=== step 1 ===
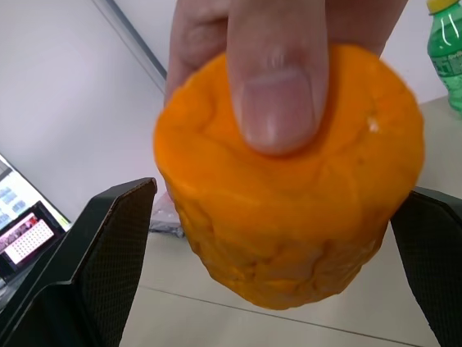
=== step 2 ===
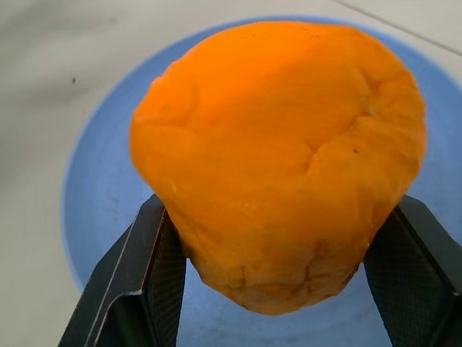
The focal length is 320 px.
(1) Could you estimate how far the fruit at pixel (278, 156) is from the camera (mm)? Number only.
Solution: 60
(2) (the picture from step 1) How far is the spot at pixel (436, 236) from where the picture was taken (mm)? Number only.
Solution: 73
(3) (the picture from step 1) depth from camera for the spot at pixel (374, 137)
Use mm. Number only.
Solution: 69
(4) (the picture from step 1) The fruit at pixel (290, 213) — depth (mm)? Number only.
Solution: 64
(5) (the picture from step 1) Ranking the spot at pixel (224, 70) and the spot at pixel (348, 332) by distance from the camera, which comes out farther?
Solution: spot at pixel (348, 332)
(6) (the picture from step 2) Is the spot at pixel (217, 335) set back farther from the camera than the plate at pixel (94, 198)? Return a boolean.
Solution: False
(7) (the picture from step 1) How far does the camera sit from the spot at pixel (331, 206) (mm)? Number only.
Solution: 65
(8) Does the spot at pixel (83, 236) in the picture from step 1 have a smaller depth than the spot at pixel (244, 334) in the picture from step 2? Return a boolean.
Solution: True
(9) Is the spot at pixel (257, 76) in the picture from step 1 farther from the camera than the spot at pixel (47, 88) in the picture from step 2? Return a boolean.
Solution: False
